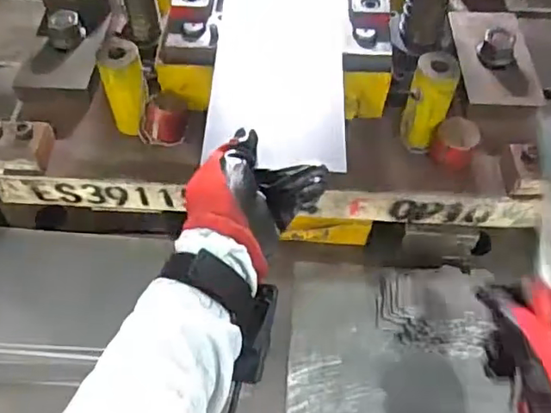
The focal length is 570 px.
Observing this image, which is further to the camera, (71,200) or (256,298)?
(71,200)

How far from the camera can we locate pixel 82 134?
60.3 cm

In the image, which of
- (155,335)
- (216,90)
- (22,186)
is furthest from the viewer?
(22,186)

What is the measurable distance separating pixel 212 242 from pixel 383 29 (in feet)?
1.046

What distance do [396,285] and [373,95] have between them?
20.6cm

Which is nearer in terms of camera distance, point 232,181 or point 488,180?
point 232,181

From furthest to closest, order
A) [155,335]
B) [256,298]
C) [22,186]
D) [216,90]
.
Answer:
[22,186]
[216,90]
[256,298]
[155,335]

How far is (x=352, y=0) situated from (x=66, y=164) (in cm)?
34.0

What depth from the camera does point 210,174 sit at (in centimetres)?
41.7

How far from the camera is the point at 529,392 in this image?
0.368 metres

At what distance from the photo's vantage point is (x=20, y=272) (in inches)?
22.01

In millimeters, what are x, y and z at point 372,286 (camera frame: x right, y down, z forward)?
(107, 87, 635)

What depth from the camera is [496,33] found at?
618mm

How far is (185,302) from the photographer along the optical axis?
0.346 m

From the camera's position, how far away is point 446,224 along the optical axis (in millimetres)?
591

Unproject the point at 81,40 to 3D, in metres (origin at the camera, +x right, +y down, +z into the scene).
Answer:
(-0.223, -0.191, 0.637)

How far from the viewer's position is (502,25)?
0.664m

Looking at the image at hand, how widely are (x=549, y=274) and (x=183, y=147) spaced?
35.8cm

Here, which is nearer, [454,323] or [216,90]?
[216,90]

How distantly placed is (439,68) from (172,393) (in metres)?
0.371

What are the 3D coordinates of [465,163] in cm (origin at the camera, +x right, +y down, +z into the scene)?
(18.8, -4.4, 56.5)

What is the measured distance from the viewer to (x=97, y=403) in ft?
1.029

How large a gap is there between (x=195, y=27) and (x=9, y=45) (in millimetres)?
510
